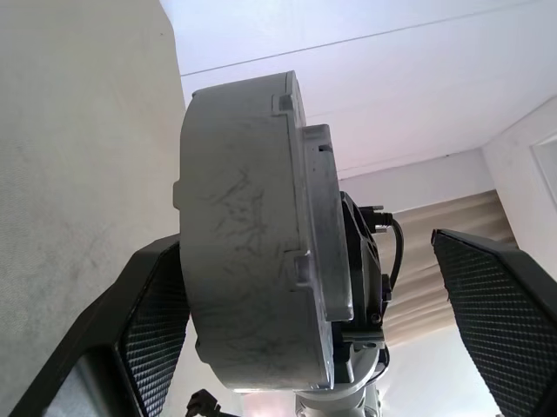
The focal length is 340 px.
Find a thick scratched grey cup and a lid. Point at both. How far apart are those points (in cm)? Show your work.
Thick scratched grey cup: pixel (243, 235), depth ≈ 7.4 cm
Lid: pixel (325, 227), depth ≈ 8.3 cm
Offset across the image ≈ 1.9 cm
Depth offset = 8.3 − 7.4 = 0.9 cm
Distance = √(offset across the image² + depth offset²) = √(1.9² + 0.9²) = 2.1 cm
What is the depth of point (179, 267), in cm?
8.0
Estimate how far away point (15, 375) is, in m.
0.161
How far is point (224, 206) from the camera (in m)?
0.076
